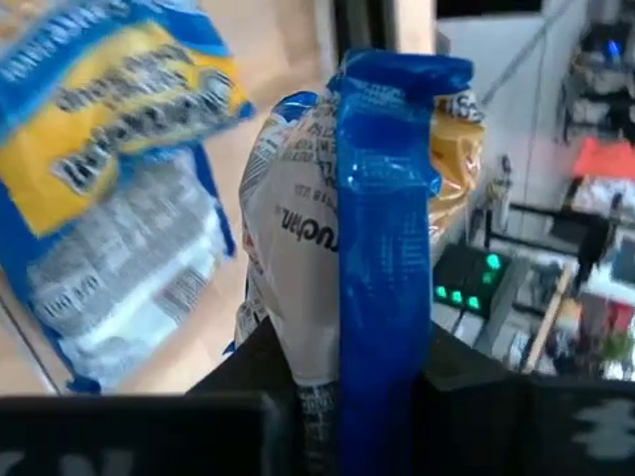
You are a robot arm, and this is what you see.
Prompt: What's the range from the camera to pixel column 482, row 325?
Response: roughly 359.1 cm

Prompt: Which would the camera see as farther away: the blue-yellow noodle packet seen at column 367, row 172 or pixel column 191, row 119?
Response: pixel column 191, row 119

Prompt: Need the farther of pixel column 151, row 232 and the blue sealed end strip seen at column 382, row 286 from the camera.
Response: pixel column 151, row 232

